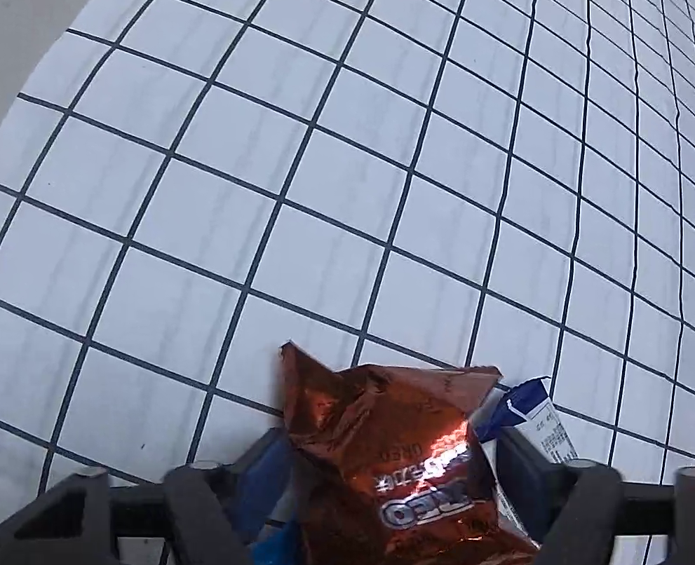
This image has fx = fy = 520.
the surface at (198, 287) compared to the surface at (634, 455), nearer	the surface at (198, 287)
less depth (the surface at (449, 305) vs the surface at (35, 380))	the surface at (35, 380)
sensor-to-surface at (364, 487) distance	12.9cm
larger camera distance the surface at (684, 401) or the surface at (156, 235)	the surface at (684, 401)
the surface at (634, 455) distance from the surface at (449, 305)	13.4cm
